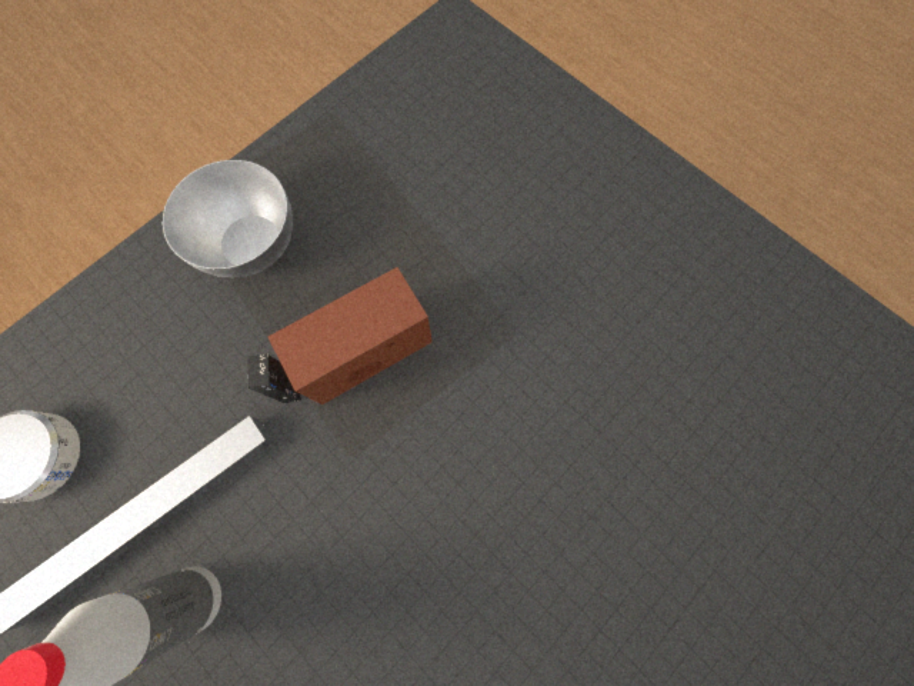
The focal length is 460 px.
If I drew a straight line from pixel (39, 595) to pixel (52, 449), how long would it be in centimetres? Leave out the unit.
12.7
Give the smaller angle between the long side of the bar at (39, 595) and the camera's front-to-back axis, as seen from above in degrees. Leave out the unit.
52
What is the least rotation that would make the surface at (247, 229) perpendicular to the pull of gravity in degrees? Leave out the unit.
0
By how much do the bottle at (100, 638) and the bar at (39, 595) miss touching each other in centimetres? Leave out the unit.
4.7
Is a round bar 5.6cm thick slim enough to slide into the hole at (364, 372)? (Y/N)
N.
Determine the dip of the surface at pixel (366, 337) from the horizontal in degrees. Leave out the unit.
0
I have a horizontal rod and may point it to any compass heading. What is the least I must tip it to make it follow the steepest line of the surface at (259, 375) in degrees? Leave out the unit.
0
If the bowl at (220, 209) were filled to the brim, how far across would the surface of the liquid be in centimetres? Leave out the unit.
12.4
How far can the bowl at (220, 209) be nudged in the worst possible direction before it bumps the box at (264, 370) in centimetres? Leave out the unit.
10.3
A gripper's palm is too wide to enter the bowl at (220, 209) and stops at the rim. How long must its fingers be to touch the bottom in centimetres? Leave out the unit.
6.0
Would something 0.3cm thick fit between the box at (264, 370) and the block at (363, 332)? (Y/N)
Y.
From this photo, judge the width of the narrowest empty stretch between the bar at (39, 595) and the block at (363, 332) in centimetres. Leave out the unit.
5.9
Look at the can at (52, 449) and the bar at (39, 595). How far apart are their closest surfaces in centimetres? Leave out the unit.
6.0
